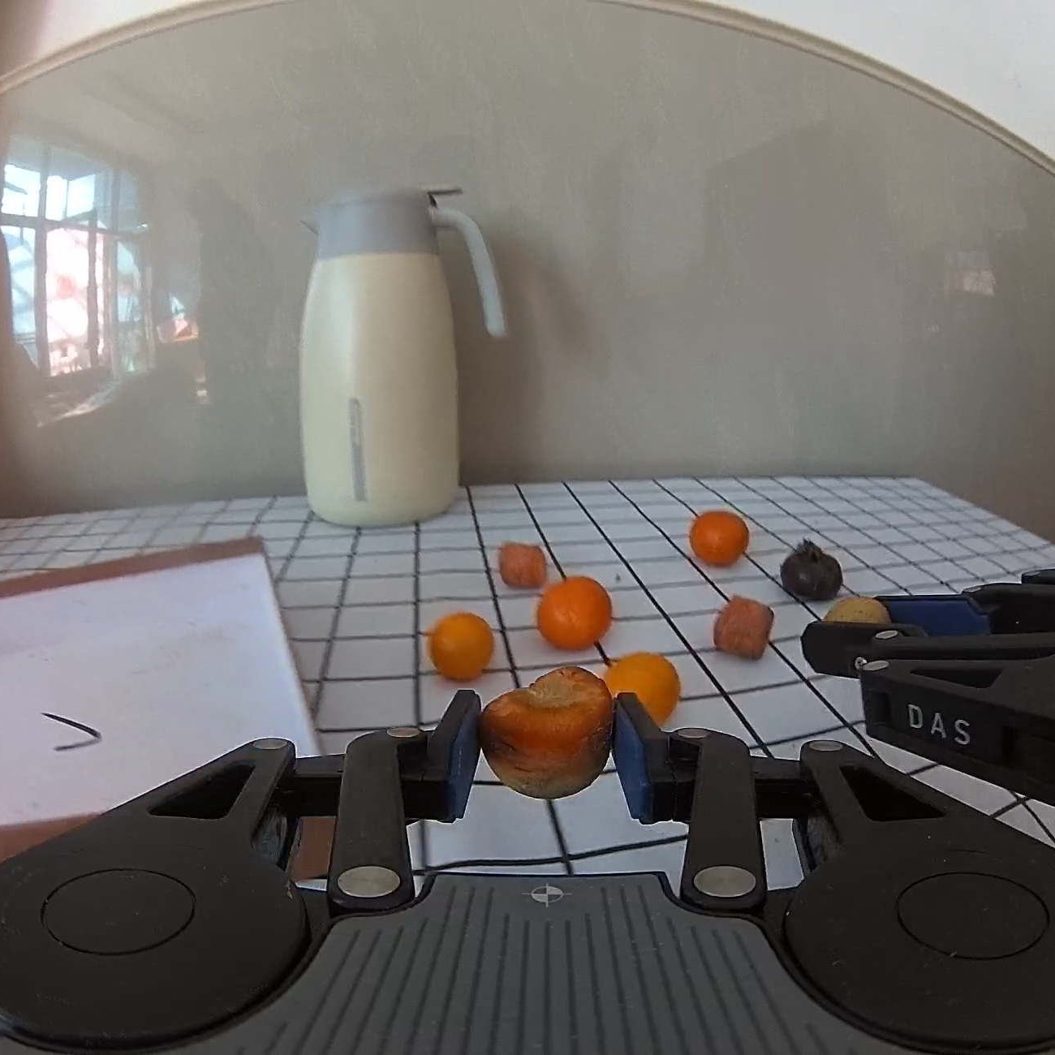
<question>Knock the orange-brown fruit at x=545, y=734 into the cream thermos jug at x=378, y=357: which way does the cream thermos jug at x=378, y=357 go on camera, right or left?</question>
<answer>Left</answer>
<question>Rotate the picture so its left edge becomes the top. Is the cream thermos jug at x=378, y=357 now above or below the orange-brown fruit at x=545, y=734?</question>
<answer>Above</answer>
